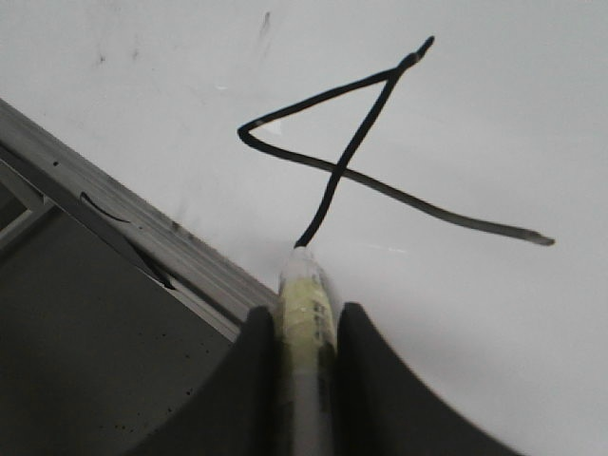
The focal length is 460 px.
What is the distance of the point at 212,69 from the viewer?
18.8 cm

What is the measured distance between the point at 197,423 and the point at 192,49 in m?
0.16

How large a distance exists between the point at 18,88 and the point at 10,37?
0.03 meters

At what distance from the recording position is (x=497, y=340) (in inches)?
6.18

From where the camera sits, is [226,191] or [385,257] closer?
[385,257]

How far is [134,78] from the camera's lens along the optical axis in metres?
0.20

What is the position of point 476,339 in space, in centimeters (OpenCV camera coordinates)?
(5.8, 4.1, 16.0)

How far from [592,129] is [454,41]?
1.94 inches

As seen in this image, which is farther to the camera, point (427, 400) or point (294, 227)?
point (294, 227)

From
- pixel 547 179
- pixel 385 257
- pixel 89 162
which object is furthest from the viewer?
pixel 89 162

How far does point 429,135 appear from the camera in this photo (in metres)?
0.16

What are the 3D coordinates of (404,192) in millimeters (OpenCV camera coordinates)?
(34, -9, 163)

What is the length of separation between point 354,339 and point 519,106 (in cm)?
9.6

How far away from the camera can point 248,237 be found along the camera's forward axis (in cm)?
19.1

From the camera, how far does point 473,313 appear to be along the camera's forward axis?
0.16 meters

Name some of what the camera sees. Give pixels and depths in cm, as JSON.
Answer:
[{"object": "marker", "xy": [306, 323], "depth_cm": 10.4}]

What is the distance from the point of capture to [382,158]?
0.540ft

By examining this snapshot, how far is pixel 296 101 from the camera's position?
175mm
